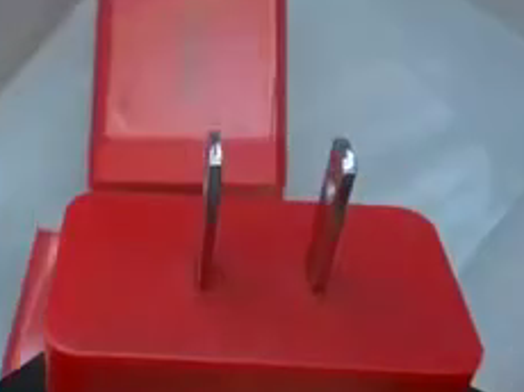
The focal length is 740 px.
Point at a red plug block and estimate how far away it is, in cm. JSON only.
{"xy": [263, 368], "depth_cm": 7.5}
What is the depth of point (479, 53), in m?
0.198
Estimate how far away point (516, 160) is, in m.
0.192
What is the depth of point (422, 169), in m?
0.193
